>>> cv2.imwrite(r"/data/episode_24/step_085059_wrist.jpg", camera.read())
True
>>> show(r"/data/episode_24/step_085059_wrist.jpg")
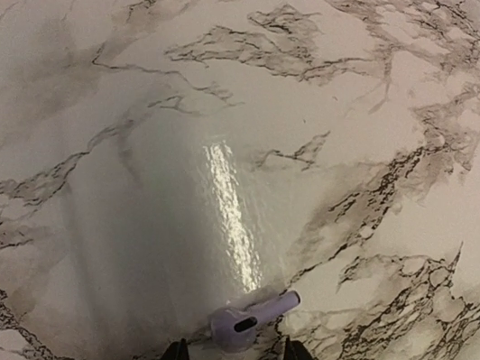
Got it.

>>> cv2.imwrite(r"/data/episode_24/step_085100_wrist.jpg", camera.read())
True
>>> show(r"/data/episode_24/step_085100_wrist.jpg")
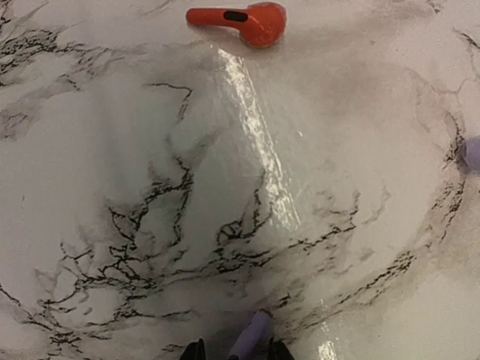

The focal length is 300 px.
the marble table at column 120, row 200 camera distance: 9.5 centimeters.
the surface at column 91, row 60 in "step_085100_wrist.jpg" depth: 9.7 centimeters.
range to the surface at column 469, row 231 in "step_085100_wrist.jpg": 9.5 centimeters.
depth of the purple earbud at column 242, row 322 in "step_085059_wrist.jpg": 9.1 centimeters.
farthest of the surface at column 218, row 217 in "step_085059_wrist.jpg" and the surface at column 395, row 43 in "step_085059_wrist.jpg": The surface at column 395, row 43 in "step_085059_wrist.jpg".
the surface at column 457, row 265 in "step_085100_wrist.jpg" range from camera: 9.4 centimeters.
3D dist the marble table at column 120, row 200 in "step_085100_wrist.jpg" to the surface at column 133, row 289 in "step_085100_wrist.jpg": 3.0 centimeters.
